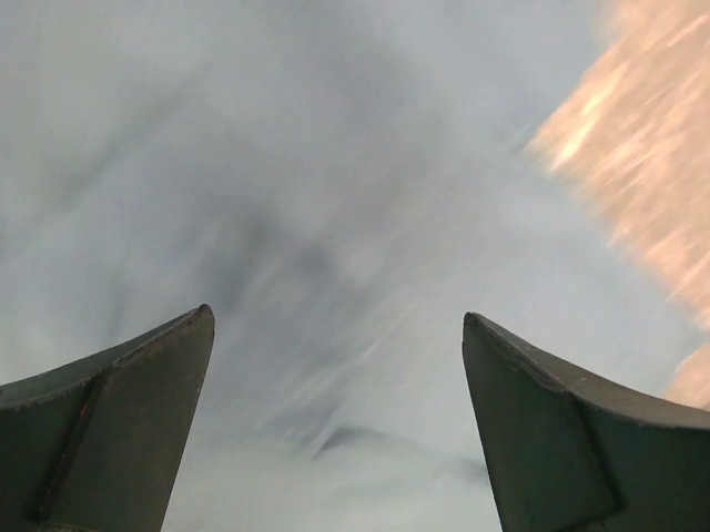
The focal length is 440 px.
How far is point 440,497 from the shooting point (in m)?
0.385

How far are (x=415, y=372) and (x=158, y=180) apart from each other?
0.219 meters

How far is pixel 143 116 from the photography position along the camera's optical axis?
20.4cm

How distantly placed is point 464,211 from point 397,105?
8.8 cm

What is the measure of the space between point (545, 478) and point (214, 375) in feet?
0.698

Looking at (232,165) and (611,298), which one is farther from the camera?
(611,298)

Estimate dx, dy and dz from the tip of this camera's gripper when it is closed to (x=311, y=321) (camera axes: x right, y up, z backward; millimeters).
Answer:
(-21, -16, -126)

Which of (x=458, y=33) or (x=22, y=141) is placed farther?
(x=458, y=33)

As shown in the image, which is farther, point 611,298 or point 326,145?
point 611,298

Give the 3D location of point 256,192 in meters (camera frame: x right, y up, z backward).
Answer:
(-0.053, 0.042, -0.237)

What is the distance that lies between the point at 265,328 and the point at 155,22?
0.548ft

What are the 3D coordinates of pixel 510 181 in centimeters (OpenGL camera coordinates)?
(11.2, 6.3, -30.9)

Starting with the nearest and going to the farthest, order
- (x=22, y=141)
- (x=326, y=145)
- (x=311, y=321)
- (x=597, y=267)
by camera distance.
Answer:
(x=22, y=141)
(x=326, y=145)
(x=311, y=321)
(x=597, y=267)

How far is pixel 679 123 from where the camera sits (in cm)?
36.8

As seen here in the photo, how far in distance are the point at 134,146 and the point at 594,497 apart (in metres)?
0.220

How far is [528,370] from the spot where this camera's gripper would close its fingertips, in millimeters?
71

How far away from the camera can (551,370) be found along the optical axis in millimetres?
93

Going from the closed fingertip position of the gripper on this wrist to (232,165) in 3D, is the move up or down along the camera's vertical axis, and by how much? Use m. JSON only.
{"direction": "up", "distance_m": 0.072}

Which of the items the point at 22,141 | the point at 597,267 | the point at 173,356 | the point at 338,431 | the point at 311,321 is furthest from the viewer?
the point at 597,267

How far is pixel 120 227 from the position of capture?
0.701 feet

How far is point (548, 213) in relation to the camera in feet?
1.097

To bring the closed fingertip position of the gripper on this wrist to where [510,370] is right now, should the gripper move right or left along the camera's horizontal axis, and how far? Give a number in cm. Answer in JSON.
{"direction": "right", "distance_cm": 4.3}

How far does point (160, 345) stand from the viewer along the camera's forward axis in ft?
0.364

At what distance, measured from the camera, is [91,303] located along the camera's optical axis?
21.9cm

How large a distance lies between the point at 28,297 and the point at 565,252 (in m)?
0.364

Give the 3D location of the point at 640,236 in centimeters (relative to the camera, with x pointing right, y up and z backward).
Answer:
(26.2, 2.9, -39.3)

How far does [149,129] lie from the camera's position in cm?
20.6
